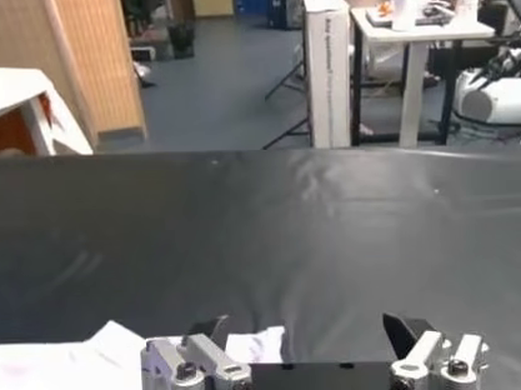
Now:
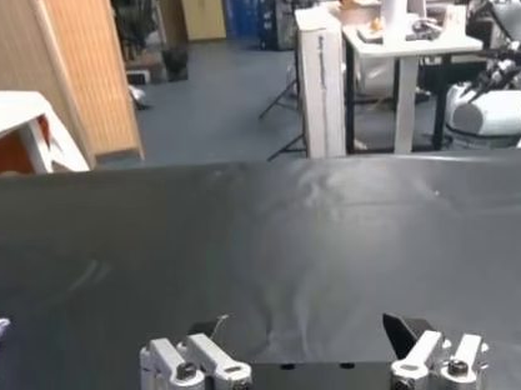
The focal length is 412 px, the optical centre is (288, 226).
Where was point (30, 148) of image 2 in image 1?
[32, 126]
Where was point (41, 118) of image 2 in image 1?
[43, 96]
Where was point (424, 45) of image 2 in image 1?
[434, 30]
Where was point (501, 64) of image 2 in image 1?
[513, 51]
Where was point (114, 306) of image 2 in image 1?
[106, 299]
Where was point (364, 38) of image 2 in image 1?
[373, 21]
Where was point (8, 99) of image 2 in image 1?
[8, 76]
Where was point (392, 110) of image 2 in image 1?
[400, 96]
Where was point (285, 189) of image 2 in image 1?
[284, 181]
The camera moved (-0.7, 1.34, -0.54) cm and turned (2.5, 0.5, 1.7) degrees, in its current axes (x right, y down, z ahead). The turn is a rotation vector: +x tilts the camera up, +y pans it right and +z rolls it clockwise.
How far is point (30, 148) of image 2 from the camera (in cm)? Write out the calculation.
Same point in image 1: (32, 126)
Lens distortion: small
With the camera's turn undone = (32, 126) rotated by (-2.5, -0.5, -1.7) degrees = (27, 152)
Parallax in y = 152 − 148 = 4 px, too small to triangulate
Depth by eye ≈ 117.5 cm
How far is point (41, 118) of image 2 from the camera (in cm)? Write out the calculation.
Same point in image 1: (43, 96)
Lens distortion: small
With the camera's turn undone = (43, 96) rotated by (-2.5, -0.5, -1.7) degrees = (38, 122)
Parallax in y = 122 − 118 = 4 px, too small to triangulate
Depth by eye ≈ 117.4 cm
